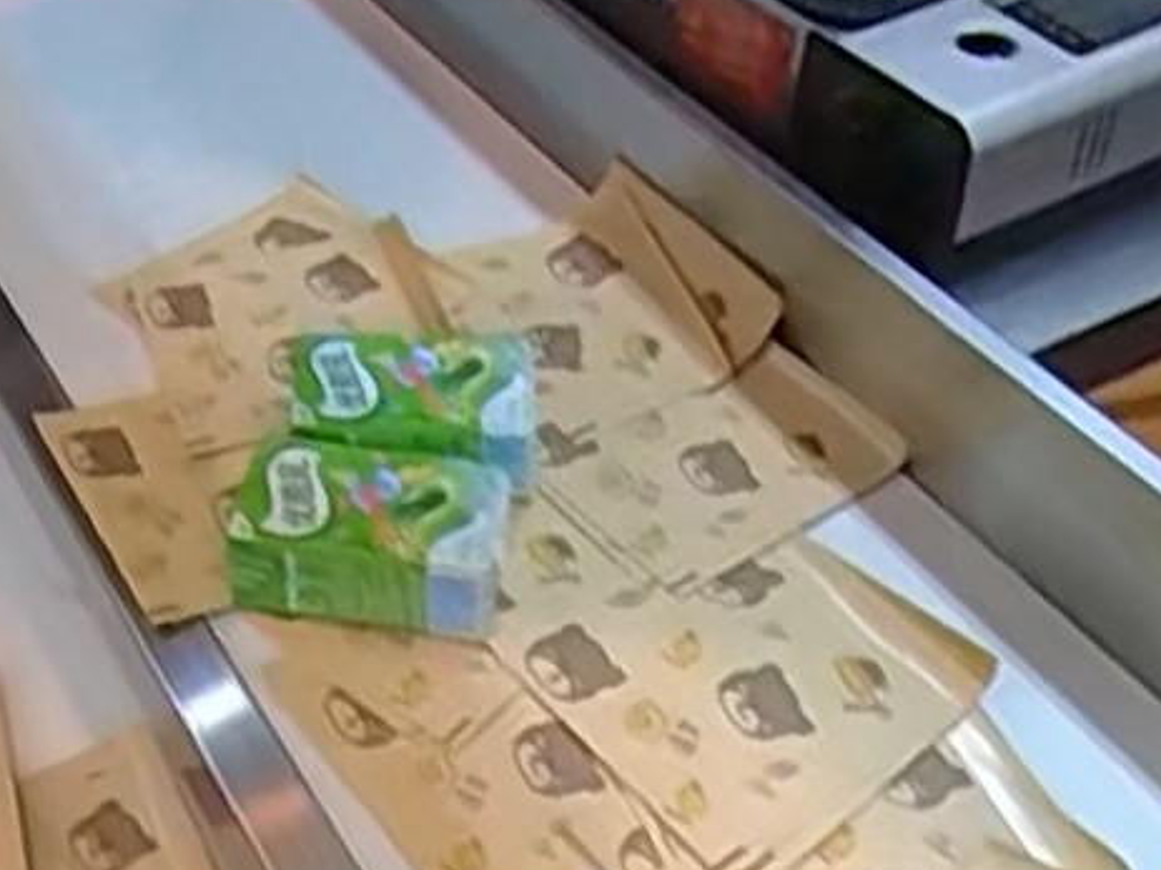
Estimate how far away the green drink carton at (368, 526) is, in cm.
72.0
